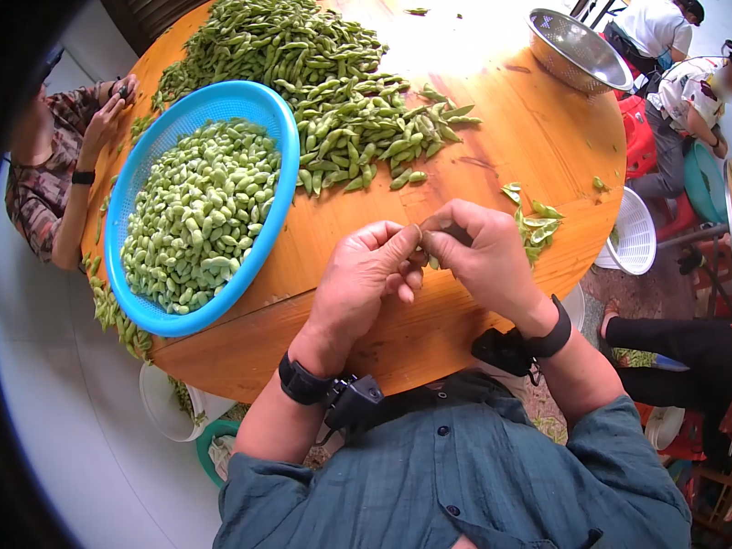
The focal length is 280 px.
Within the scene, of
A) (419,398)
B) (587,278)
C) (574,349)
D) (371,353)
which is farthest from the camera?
(587,278)

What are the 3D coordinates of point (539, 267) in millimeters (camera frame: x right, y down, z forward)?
(206, -9, 290)

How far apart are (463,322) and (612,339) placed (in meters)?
1.163

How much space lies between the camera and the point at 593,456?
146 millimetres

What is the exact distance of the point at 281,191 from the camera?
225 mm

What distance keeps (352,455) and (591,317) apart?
50.19 inches

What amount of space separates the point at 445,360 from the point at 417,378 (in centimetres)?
3.8

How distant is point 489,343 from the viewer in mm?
247

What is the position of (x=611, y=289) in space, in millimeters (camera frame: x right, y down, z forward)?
(1198, 78, 993)

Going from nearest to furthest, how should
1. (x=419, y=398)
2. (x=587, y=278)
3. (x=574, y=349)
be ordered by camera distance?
(x=574, y=349)
(x=419, y=398)
(x=587, y=278)

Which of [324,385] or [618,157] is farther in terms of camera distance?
[618,157]

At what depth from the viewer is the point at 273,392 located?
0.241 m

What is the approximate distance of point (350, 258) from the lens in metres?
0.237

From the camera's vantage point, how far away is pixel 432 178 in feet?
1.024

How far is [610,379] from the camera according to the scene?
7.83 inches

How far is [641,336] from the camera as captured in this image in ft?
2.473

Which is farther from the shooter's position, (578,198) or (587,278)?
(587,278)

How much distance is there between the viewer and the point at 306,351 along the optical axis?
230 mm

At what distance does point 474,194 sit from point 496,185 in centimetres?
3.4

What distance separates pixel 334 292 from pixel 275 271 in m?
0.115

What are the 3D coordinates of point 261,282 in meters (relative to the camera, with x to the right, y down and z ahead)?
(-0.121, 0.009, 0.309)

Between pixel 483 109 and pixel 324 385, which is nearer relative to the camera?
pixel 324 385

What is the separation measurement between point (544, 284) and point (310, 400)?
0.289 m
